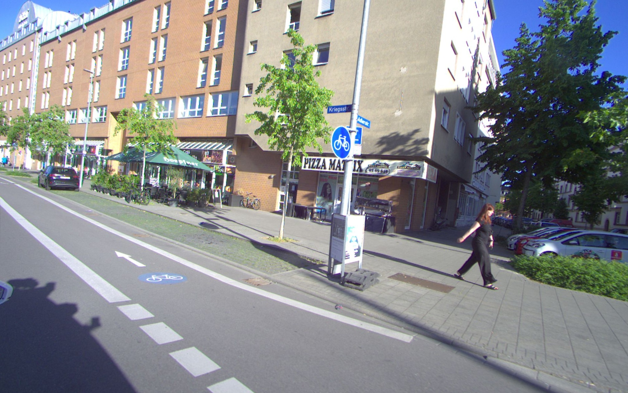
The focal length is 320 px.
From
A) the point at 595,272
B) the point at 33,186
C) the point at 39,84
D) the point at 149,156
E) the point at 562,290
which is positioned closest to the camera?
the point at 562,290

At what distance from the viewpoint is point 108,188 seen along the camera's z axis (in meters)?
21.1

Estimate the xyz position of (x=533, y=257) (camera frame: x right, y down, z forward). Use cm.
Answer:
(675, 155, 1000)

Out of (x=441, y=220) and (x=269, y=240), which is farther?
(x=441, y=220)

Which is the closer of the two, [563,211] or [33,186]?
[33,186]

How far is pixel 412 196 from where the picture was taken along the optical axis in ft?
62.9

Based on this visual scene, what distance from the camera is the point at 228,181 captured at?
100 feet

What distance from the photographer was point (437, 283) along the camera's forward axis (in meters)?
7.01

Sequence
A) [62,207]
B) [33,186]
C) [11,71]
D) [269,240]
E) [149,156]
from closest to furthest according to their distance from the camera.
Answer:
[269,240] → [62,207] → [149,156] → [33,186] → [11,71]

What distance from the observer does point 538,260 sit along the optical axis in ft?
31.6

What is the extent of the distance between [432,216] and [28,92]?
60.8m

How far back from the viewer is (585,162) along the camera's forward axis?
8.60 m

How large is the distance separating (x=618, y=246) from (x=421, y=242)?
6741 millimetres

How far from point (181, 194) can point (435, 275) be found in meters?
15.3

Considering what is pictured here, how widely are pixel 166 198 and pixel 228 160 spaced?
22.8ft

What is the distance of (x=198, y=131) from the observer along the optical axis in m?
25.3

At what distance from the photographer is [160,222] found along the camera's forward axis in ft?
41.9

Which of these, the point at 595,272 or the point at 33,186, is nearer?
the point at 595,272

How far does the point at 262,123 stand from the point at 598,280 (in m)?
9.74

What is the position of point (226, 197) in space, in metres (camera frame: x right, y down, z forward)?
(-6.50, -0.55, 23.50)

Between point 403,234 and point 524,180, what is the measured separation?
10439 millimetres

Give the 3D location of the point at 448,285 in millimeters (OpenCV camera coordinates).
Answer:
(2840, 1639, 6878)

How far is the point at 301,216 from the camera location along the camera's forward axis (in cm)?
2016
